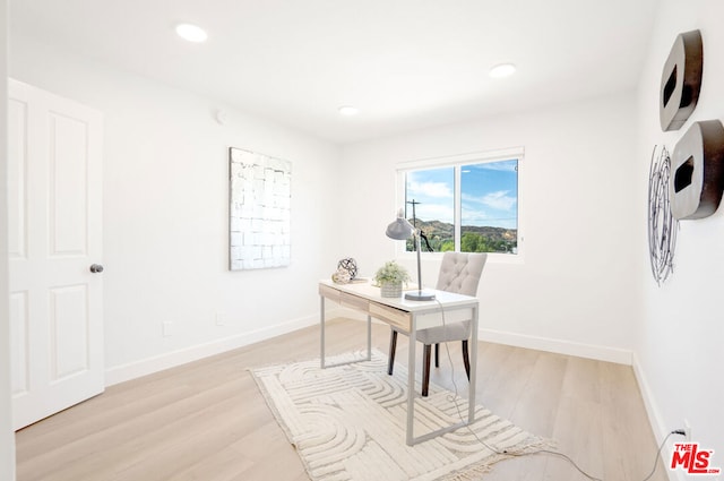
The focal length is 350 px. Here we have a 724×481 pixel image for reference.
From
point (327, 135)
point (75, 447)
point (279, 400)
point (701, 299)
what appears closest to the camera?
point (701, 299)

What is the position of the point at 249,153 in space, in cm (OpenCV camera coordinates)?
(-115, -89, 362)

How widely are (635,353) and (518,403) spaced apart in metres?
1.35

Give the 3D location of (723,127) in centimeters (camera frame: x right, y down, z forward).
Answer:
(108, -34, 106)

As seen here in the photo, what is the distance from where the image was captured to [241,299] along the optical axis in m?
3.60

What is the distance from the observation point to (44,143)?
2.15 m

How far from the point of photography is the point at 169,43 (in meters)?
2.37

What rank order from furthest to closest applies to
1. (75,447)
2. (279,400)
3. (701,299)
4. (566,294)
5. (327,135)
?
(327,135) → (566,294) → (279,400) → (75,447) → (701,299)

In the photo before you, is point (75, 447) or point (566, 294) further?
point (566, 294)

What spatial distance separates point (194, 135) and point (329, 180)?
1.95m

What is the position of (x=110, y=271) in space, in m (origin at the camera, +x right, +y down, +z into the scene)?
(-1.87, 0.23, 2.63)

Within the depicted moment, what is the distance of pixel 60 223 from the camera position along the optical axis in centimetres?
224

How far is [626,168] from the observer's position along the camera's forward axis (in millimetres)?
3082

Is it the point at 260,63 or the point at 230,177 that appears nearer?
the point at 260,63

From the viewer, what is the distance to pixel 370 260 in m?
4.69

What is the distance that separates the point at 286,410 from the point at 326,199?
9.80ft

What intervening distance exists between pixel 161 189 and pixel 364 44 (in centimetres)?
199

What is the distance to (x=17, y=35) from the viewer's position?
7.16 feet

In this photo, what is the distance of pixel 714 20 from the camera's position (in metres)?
1.17

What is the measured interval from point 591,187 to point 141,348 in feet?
13.4

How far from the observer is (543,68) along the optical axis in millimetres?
2688

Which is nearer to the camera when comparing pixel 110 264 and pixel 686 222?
pixel 686 222

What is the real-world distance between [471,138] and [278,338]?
9.95 feet
